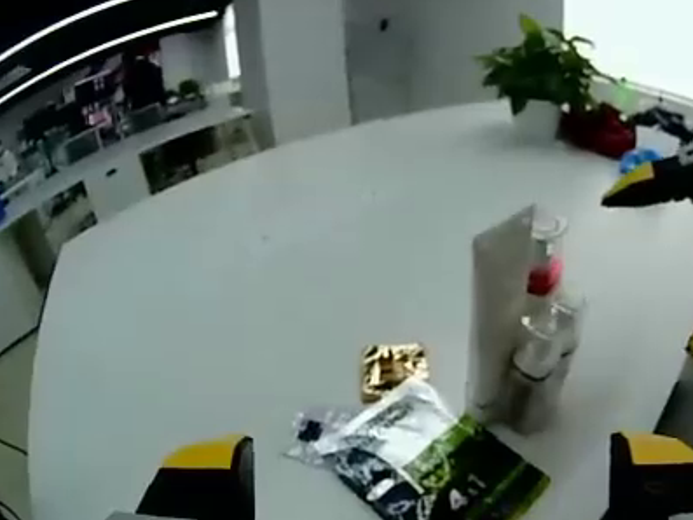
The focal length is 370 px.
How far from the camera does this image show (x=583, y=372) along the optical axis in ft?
0.955

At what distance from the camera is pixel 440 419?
0.284 metres

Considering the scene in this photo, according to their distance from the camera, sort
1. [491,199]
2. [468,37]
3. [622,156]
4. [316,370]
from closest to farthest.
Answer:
[316,370] → [491,199] → [622,156] → [468,37]

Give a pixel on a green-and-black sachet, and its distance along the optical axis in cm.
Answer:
(463, 489), 22.7 cm

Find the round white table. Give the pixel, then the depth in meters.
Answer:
(262, 253), 0.579 meters

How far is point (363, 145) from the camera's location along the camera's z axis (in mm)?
1035

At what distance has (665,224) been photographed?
1.610 feet

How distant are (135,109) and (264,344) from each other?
3.903 m

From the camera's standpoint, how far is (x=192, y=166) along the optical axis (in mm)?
2974

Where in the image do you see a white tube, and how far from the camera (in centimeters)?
(498,309), 20.2 centimeters

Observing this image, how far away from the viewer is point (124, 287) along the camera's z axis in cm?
57.2

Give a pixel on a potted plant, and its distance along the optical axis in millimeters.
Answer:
[542, 65], 833 millimeters

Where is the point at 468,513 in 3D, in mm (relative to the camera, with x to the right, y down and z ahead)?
(80, 183, 210)

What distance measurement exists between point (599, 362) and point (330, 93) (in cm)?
293.3

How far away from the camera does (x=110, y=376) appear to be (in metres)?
0.393

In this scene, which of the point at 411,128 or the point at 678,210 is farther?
the point at 411,128

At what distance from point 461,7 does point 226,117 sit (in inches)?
72.45

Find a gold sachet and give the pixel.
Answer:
(391, 367)

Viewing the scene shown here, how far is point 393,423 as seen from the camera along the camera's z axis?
29.2 cm

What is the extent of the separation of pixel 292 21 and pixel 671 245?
8.895 feet

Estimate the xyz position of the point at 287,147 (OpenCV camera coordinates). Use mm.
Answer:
(-201, -361, 1154)

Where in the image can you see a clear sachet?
(320, 431)
